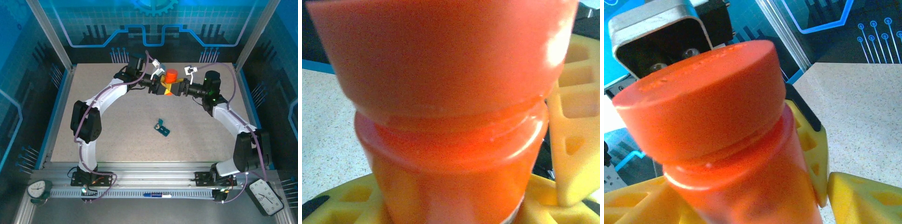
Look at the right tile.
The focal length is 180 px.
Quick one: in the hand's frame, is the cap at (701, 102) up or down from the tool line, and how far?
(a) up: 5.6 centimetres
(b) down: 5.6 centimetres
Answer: a
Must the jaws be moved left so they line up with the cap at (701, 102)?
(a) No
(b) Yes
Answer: b
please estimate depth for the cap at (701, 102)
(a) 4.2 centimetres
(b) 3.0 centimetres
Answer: a
